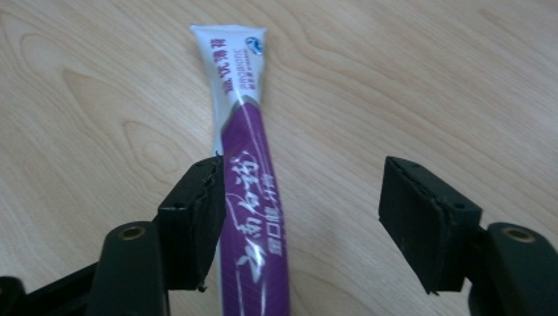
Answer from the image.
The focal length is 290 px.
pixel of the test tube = not in this picture
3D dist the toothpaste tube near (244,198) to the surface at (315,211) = 1.7 inches
